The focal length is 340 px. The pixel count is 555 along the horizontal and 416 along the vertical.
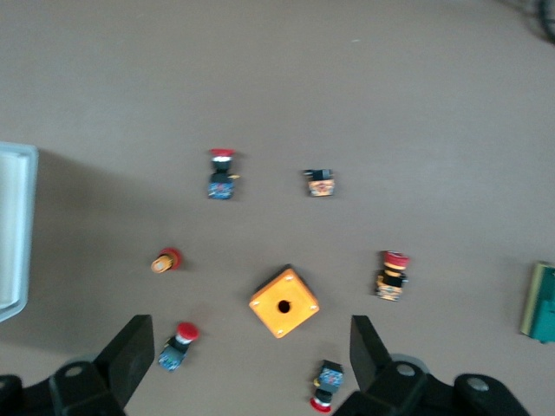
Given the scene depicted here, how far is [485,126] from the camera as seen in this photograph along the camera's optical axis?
20.76 inches

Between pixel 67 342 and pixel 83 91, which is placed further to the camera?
pixel 67 342

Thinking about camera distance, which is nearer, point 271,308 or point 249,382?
point 271,308

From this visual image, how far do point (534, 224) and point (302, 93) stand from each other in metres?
0.432

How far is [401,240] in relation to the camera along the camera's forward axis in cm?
55.2

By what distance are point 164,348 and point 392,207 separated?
46.1 centimetres

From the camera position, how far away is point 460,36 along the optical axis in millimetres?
514

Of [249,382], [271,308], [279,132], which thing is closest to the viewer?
[271,308]

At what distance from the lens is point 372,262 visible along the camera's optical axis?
1.830 feet

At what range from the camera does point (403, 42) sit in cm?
51.8

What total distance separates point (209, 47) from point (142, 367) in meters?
0.512

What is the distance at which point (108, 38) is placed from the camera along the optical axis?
535 mm

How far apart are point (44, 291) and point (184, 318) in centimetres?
25.2

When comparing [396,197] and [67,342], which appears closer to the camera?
[396,197]

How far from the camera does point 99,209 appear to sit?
0.566 meters

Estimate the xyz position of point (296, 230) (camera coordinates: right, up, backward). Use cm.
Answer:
(2.7, -3.0, -55.7)

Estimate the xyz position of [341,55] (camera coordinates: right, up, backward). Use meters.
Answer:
(0.096, 0.246, -0.524)

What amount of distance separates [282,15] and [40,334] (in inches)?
26.98

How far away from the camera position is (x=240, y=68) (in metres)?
0.532

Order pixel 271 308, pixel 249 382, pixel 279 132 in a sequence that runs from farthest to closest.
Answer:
pixel 249 382 → pixel 279 132 → pixel 271 308

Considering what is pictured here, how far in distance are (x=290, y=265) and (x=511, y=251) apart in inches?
14.35

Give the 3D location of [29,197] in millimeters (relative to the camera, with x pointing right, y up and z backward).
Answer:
(-420, 25, -558)

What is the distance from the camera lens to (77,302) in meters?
0.586
